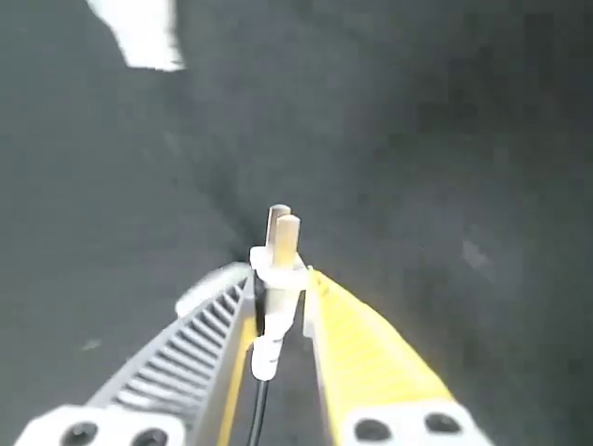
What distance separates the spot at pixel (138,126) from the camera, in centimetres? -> 21.3 centimetres.
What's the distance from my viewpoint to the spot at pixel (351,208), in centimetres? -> 19.7 centimetres.
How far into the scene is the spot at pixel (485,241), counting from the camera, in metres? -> 0.185 metres.
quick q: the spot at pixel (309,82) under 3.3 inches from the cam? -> No.
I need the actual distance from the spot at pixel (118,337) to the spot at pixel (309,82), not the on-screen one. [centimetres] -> 17.9 centimetres.
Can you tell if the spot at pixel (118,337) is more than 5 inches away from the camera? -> Yes.
